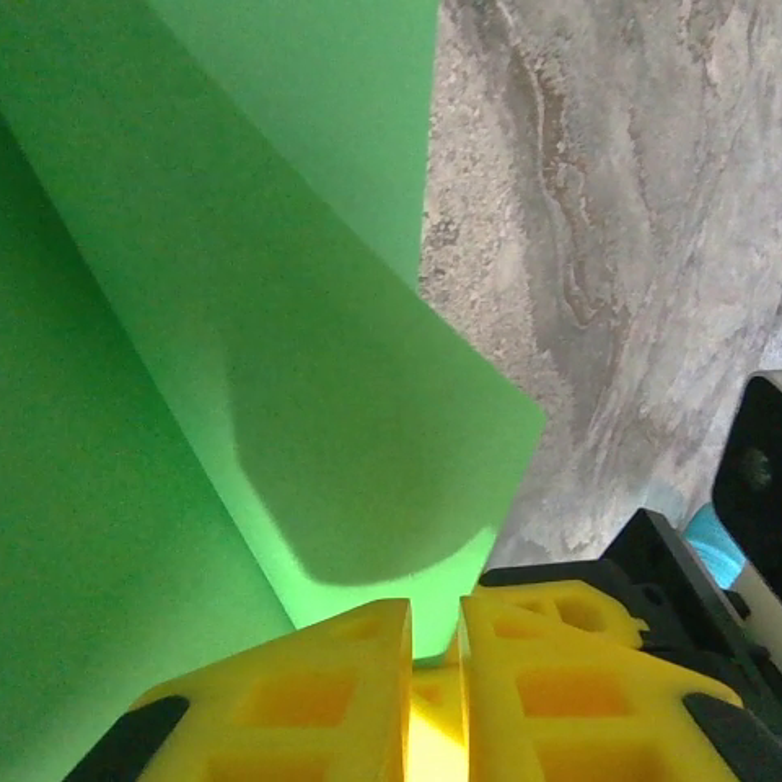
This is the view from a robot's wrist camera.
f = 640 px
**Compute the lateral displacement of the green paper at <140, 409> from the center of the fingertips. Report lengths in meters.**
left 0.035 m

